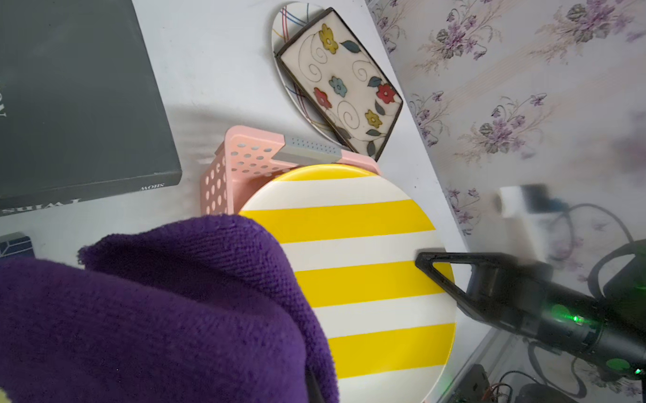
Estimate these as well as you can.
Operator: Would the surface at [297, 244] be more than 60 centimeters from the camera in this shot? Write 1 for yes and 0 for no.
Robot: 0
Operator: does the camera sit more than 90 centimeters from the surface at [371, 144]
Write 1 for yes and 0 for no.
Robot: 0
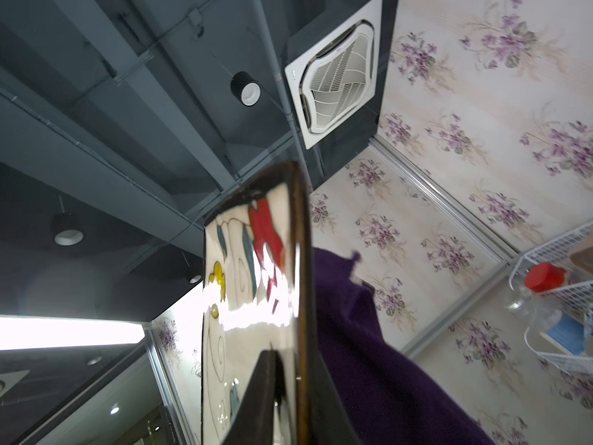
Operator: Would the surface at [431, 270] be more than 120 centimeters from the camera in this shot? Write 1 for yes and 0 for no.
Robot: 0
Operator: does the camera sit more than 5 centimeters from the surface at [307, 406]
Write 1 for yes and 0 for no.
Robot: 1
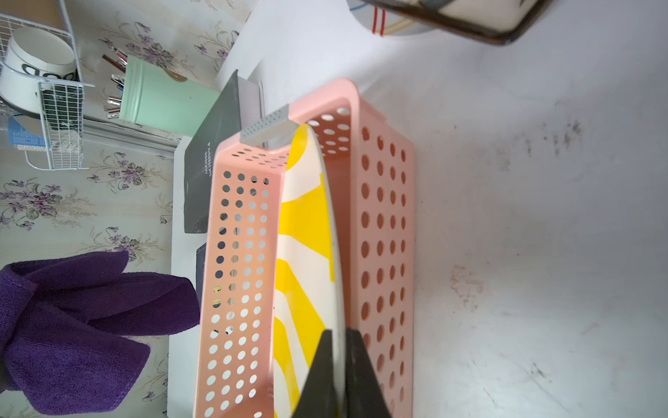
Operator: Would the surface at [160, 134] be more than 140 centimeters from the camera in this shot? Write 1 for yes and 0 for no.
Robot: 0
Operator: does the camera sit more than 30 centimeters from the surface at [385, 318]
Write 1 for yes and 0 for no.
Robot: 0
